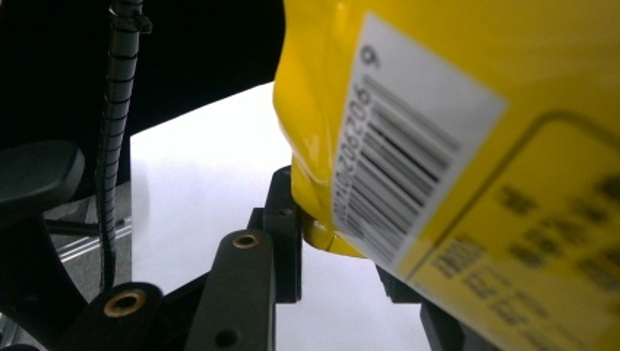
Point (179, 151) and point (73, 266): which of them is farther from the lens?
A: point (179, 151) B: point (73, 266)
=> B
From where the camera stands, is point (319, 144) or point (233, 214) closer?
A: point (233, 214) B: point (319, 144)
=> B
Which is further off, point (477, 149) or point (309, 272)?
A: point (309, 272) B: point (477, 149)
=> A
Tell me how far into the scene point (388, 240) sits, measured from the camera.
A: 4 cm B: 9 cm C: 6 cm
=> C
